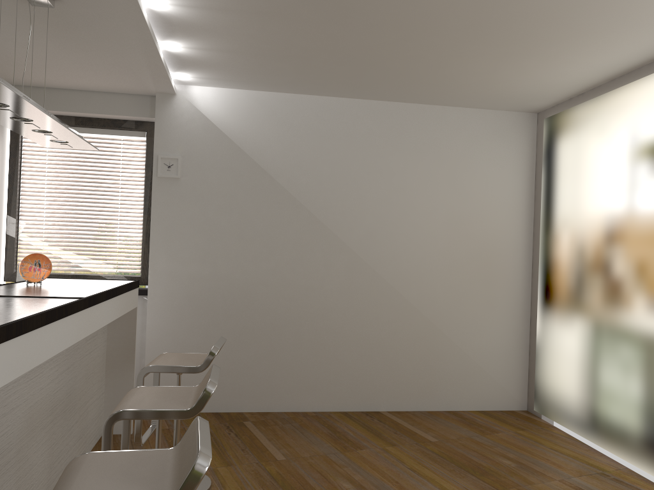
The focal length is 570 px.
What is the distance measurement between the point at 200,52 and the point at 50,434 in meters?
2.59

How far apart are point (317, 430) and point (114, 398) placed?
1540 millimetres

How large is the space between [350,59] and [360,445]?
9.07 feet

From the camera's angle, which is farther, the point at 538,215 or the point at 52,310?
the point at 538,215

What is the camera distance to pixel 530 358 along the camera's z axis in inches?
205

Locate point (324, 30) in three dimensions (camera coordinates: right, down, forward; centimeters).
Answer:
(-2, -131, 347)

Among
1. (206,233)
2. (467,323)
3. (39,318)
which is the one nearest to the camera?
(39,318)

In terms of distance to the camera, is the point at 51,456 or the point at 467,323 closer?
the point at 51,456

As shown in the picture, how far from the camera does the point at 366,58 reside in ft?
12.9

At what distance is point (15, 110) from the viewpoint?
256 centimetres

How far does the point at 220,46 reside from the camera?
382 centimetres

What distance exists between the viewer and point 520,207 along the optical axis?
5223mm

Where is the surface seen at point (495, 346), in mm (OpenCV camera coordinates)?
(1545, 926, 5180)

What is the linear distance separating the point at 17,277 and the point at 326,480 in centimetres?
304

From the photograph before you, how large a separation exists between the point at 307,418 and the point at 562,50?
3353 mm

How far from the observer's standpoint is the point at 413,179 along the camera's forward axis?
5064 millimetres

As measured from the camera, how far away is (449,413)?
5.04 metres

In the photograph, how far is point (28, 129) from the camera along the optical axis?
2.98m

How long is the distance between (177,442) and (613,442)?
2987 mm

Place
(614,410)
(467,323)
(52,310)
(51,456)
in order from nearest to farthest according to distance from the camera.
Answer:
(52,310) → (51,456) → (614,410) → (467,323)

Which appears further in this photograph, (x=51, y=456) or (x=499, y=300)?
(x=499, y=300)

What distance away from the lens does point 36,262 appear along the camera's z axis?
3.47 metres

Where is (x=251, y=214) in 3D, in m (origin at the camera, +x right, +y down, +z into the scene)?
(-0.65, -0.26, 4.84)
